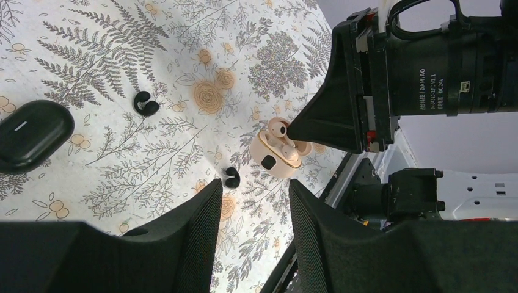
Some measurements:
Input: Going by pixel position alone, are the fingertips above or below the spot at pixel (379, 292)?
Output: above
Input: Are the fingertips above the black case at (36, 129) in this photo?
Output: nope
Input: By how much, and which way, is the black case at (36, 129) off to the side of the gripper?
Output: left by 17.6cm
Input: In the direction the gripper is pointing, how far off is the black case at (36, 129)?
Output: approximately 6.3cm
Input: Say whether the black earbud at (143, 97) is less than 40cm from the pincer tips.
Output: yep
